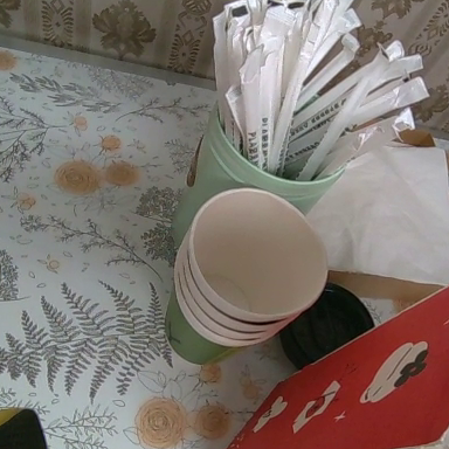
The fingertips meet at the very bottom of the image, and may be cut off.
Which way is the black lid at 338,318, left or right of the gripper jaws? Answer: Right for the black lid at 338,318.
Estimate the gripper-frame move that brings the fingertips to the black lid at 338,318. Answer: The gripper should go 0.08 meters to the right, 0.17 meters down and 0.30 meters forward.
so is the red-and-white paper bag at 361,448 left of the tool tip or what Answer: no
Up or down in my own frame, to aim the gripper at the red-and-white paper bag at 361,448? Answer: Move down.
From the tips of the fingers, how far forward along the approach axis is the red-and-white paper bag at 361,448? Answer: 0.05 meters.
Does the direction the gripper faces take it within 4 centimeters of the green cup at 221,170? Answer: yes
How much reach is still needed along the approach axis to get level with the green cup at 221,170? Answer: Looks like 0.25 meters.
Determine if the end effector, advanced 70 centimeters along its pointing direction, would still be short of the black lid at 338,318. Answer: no
